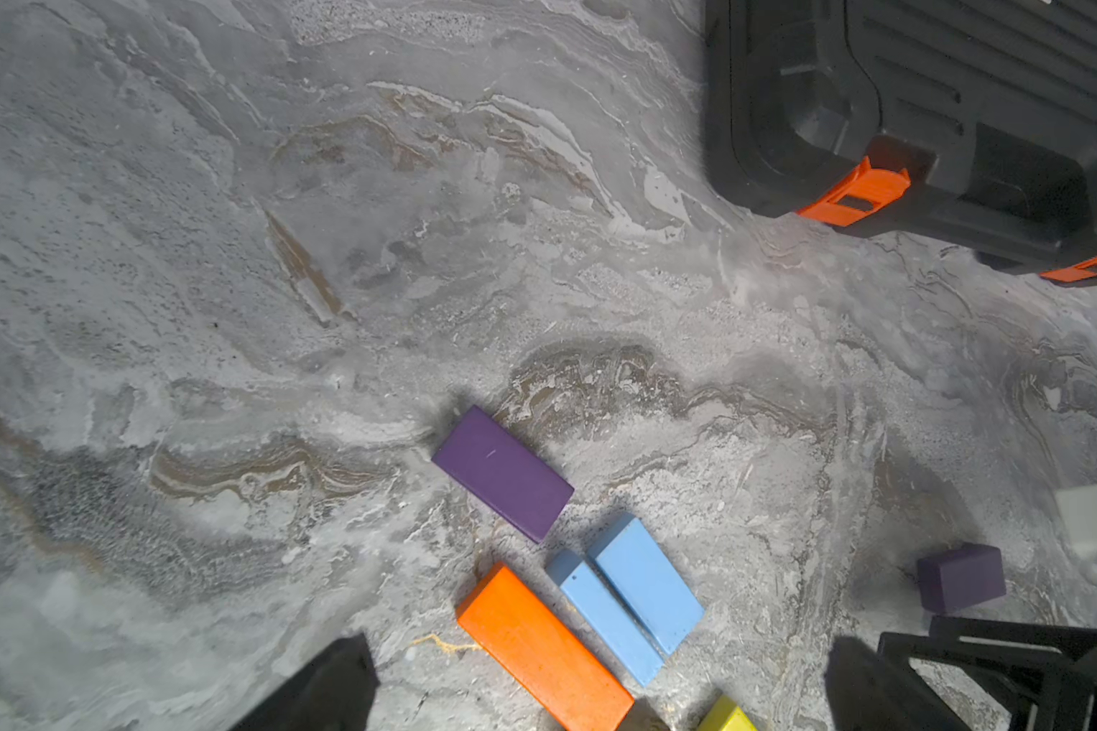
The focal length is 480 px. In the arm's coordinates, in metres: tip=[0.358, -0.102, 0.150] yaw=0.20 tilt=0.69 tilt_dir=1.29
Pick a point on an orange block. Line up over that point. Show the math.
Orange block: pixel (511, 622)
Going straight down, the gripper lands at: (491, 552)
Offset right in the picture: about 0.007 m
Offset up in the picture: about -0.026 m
Picture right, in the arm's axes = (cos(yaw), sin(yaw)) = (cos(0.20), sin(0.20)) = (0.980, 0.199)
Picture up, in the arm's axes = (-sin(yaw), cos(yaw)) = (-0.199, 0.980)
Move = offset right * picture right + offset up * picture up = 0.007 * (0.980, 0.199) + (-0.026) * (-0.199, 0.980) = (0.012, -0.024) m
Goal = tip + move = (0.358, -0.102) + (0.012, -0.024) = (0.370, -0.126) m
Length of the move = sqrt(0.012^2 + (-0.024)^2) = 0.027 m
Already lined up (within 0.02 m)? 0.027 >= 0.02, so no
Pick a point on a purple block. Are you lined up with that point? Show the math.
Purple block: pixel (482, 455)
Going straight down, the gripper lands at: (491, 552)
Offset right in the picture: about -0.007 m
Offset up in the picture: about 0.041 m
Picture right, in the arm's axes = (cos(yaw), sin(yaw)) = (cos(0.20), sin(0.20)) = (0.980, 0.199)
Picture up, in the arm's axes = (-sin(yaw), cos(yaw)) = (-0.199, 0.980)
Move = offset right * picture right + offset up * picture up = -0.007 * (0.980, 0.199) + 0.041 * (-0.199, 0.980) = (-0.015, 0.039) m
Goal = tip + move = (0.358, -0.102) + (-0.015, 0.039) = (0.343, -0.063) m
Length of the move = sqrt((-0.015)^2 + 0.039^2) = 0.042 m
Lined up (within 0.02 m)? 0.042 >= 0.02, so no
